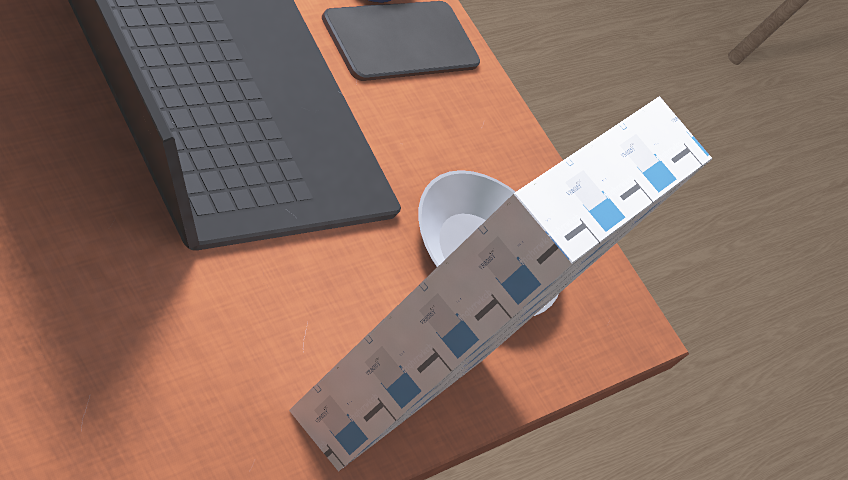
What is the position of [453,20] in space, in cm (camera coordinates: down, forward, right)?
(-19.6, 171.4, 2.6)

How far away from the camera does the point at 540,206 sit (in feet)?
3.912

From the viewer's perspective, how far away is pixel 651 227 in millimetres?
3091

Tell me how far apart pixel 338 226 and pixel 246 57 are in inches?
6.24

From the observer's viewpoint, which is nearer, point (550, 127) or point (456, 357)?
point (456, 357)

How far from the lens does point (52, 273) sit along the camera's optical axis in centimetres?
132.9

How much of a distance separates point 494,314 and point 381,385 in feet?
0.402

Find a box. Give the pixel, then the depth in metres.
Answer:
[500, 279], 1.218 metres

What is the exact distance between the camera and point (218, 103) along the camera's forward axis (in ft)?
4.889

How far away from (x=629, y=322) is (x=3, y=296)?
1.872ft

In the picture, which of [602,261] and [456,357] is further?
[602,261]

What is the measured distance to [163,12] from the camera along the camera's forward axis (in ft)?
4.954

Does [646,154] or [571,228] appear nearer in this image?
[571,228]

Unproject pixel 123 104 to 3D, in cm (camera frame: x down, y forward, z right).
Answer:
(-10.0, 141.4, -22.1)

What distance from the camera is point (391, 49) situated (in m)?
1.645

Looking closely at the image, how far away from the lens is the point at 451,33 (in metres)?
1.702

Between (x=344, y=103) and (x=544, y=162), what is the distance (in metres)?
0.213

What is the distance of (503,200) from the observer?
1.606m
